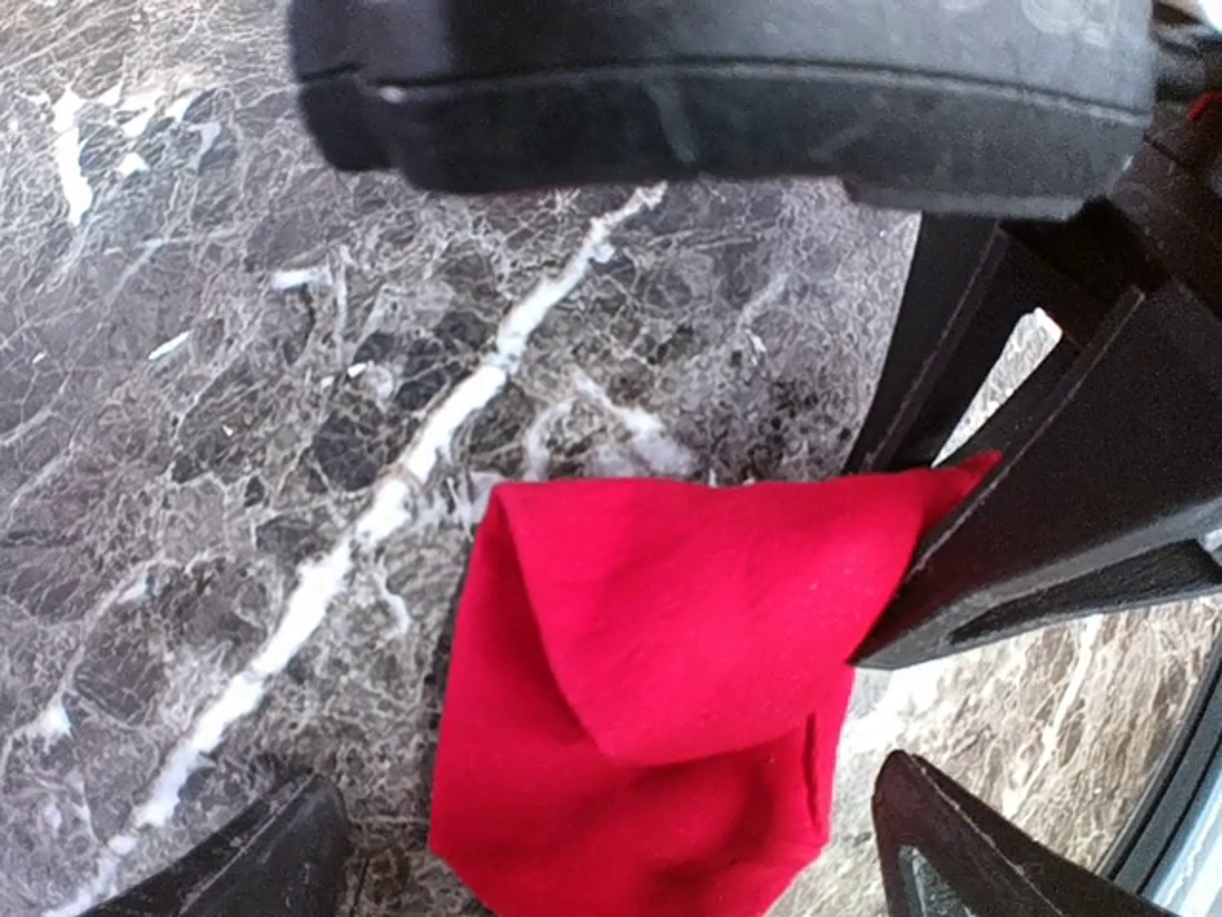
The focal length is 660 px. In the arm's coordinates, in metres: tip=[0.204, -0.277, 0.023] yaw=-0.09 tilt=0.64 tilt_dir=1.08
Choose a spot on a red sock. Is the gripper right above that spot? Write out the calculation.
Red sock: pixel (648, 688)
Going straight down, the gripper lands at: (589, 781)
Gap right in the image ≈ 0.002 m
Gap up in the image ≈ 0.021 m
Image right, in the arm's axes = (cos(yaw), sin(yaw)) = (cos(-0.09), sin(-0.09)) = (0.996, -0.090)
Image up, in the arm's axes = (-sin(yaw), cos(yaw)) = (0.090, 0.996)
Move = gap right × image right + gap up × image up = 0.002 × (0.996, -0.090) + 0.021 × (0.090, 0.996) = (0.004, 0.021) m
Target = tip + move = (0.204, -0.277) + (0.004, 0.021) = (0.208, -0.256) m
Length of the move = √(0.004² + 0.021²) = 0.021 m
Lined up (within 0.02 m)? 0.021 ≥ 0.02, so no
